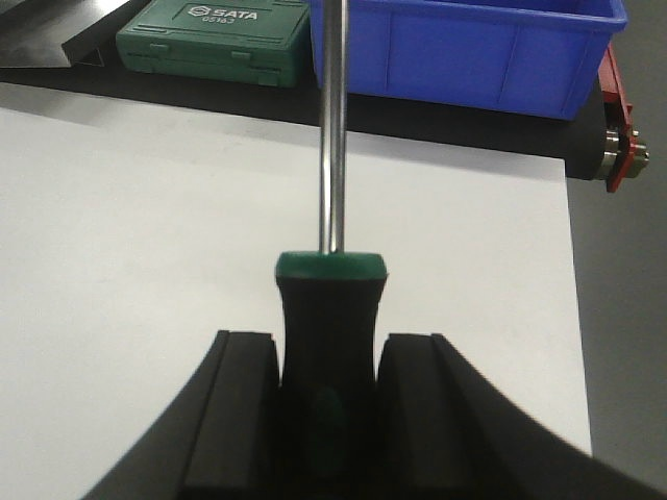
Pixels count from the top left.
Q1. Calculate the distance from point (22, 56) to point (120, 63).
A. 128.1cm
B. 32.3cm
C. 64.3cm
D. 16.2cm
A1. D.

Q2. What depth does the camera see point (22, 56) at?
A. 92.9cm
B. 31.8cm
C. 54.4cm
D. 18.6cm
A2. A.

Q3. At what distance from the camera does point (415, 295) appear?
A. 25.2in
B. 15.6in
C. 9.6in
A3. A.

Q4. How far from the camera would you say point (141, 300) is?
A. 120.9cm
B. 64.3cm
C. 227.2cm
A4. B.

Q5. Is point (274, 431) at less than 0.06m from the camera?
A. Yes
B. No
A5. B.

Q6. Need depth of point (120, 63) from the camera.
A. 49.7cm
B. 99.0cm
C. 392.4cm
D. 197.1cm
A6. B.

